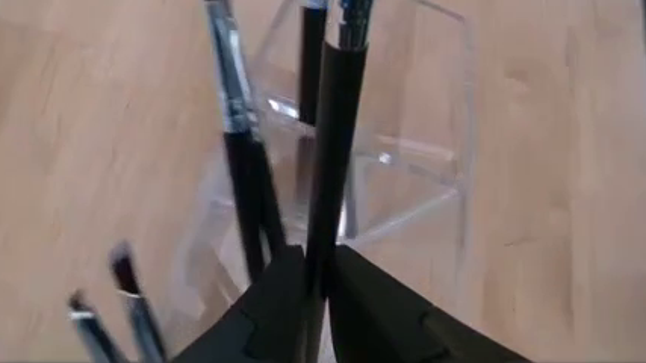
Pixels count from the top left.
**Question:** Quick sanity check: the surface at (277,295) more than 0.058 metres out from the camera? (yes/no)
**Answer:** yes

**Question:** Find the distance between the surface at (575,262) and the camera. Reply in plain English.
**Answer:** Maybe 0.240 metres.

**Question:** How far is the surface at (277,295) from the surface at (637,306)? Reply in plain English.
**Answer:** Around 0.230 metres, point to point.

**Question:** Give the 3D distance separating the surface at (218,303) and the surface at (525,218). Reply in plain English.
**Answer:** They're about 0.148 metres apart.

